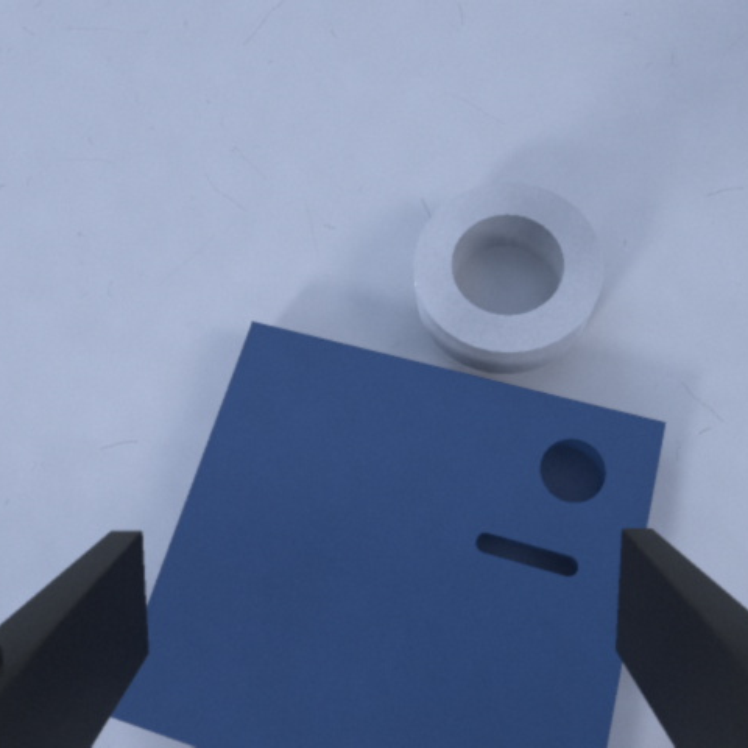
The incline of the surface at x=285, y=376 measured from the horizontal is 0 degrees.
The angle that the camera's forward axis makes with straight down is 19 degrees.
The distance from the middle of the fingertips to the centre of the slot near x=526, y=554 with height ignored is 3.3 cm.
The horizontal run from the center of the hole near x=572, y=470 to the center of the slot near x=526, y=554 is 2.5 cm.
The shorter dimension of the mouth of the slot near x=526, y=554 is 0.5 cm.
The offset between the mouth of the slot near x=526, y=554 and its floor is 0.9 cm.
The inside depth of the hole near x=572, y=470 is 1.0 cm.
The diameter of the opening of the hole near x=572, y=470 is 1.7 cm.
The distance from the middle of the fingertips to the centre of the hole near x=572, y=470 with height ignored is 5.5 cm.
